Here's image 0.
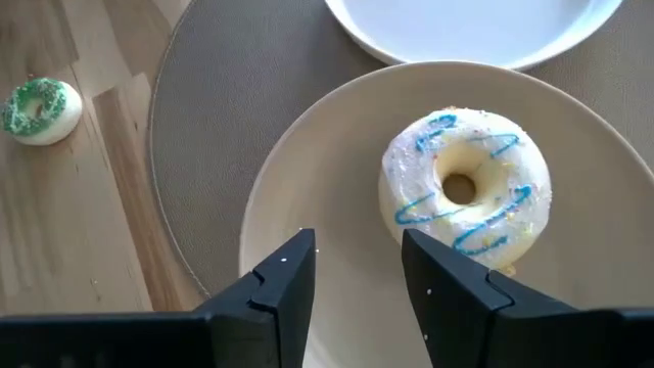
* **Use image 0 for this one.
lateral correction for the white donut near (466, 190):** right
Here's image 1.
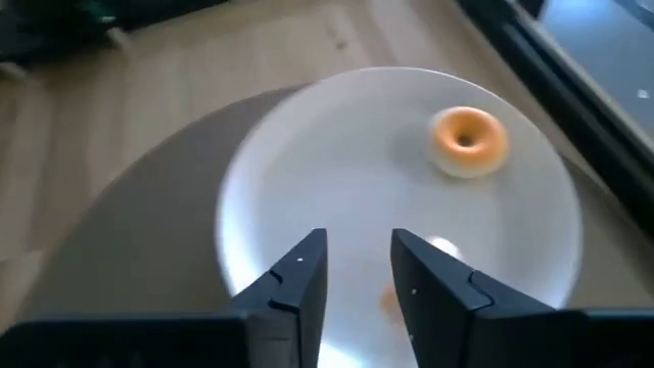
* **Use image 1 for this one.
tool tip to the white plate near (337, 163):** 12.1 cm
